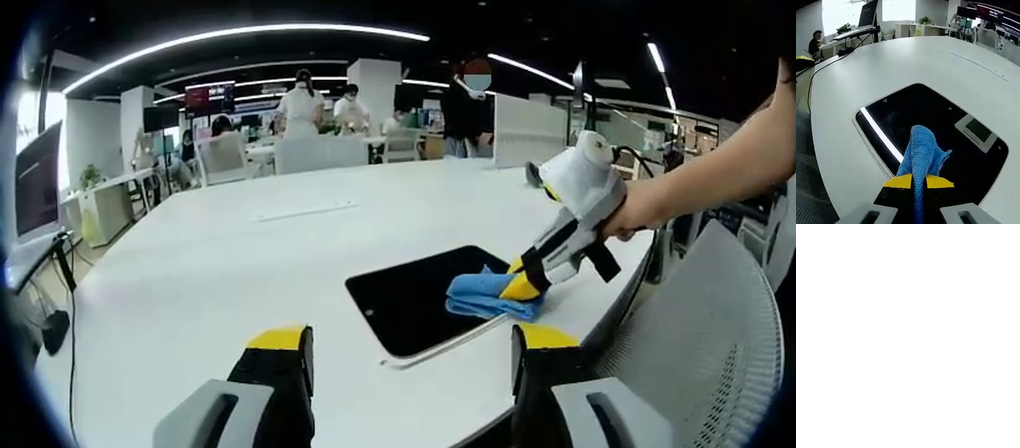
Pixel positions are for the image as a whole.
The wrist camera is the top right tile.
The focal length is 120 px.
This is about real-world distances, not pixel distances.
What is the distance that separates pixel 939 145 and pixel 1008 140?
5.24 inches

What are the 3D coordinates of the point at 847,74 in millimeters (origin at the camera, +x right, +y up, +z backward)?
(-190, 122, -331)

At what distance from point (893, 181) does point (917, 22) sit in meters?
5.59

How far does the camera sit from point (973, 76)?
31.7cm

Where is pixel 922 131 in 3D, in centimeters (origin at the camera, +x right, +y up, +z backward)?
(1.7, -2.3, -13.6)

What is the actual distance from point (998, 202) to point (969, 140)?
0.330 feet

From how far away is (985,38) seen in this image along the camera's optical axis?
4.520 ft

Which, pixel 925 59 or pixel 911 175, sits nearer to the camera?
pixel 911 175

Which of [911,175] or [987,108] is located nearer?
[911,175]

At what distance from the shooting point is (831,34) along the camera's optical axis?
1712 millimetres

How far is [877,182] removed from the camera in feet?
0.39

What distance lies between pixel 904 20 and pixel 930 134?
5.50 meters

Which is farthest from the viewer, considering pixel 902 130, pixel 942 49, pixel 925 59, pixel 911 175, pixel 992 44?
pixel 992 44

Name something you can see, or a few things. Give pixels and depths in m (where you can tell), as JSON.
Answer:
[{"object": "mirror", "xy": [911, 120]}, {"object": "cloth", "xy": [923, 153], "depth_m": 0.110}]

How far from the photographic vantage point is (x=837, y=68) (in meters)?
0.39

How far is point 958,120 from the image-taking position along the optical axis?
0.18 metres

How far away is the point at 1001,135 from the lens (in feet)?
0.52

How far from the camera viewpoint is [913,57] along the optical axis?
41.3cm
